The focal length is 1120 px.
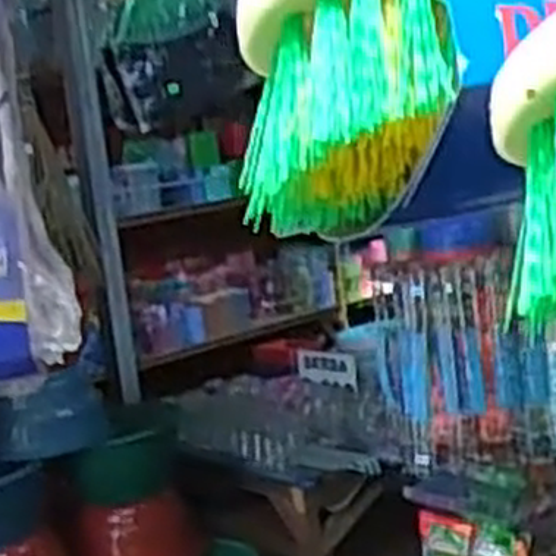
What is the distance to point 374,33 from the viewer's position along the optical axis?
0.231 meters

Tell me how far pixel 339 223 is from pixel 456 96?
57 mm

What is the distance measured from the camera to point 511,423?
2176mm

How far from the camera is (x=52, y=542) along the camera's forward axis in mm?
2578

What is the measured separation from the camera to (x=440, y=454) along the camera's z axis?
7.249ft

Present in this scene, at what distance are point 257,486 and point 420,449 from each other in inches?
31.98

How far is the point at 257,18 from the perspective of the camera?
247 mm

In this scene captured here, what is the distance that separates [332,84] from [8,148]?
0.511 metres

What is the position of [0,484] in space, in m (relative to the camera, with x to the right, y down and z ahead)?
(-0.639, 0.475, 2.527)

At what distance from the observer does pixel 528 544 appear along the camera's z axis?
2123mm

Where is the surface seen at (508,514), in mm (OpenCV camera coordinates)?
(451, 463, 2195)

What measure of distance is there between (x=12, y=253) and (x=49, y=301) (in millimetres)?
40

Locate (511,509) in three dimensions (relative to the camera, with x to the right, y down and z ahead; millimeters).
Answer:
(456, 454, 2194)

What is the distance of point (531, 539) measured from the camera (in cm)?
214.4

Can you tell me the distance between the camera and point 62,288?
0.736m

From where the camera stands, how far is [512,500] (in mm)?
2194
